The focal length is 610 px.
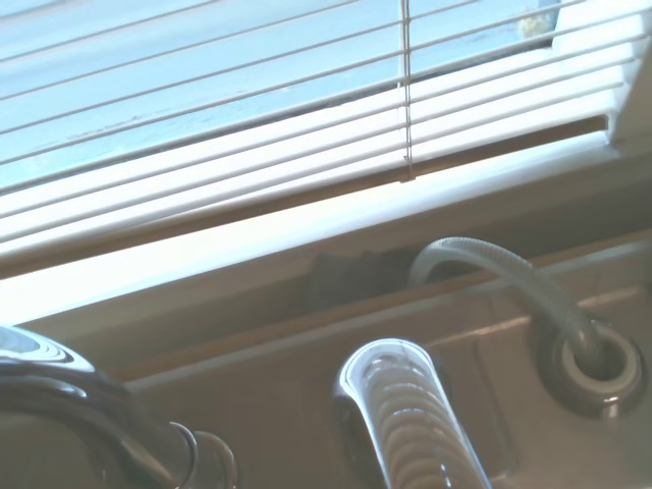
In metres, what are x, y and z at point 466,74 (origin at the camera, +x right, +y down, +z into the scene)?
(0.088, -0.115, 0.409)

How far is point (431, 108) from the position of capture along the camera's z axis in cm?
41.4

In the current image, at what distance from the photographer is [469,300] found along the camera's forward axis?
32.3cm

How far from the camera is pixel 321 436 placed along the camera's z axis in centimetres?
30.0

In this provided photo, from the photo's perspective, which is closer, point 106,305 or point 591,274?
point 591,274

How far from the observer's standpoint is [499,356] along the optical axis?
308 millimetres

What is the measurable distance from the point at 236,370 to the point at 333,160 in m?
0.172

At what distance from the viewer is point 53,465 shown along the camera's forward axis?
30.8cm

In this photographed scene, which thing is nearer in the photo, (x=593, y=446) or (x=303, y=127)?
(x=593, y=446)

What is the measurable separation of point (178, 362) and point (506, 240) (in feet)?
0.934

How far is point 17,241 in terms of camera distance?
41.8 cm

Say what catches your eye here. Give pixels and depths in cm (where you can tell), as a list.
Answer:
- lever handle (402, 418)
- round chrome cap (589, 360): 29.4 cm

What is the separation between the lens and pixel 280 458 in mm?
297

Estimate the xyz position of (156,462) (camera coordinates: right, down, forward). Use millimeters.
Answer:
(-70, 84, 240)

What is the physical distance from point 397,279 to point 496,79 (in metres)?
0.170

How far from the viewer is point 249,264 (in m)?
0.462

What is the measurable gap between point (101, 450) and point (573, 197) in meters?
0.389
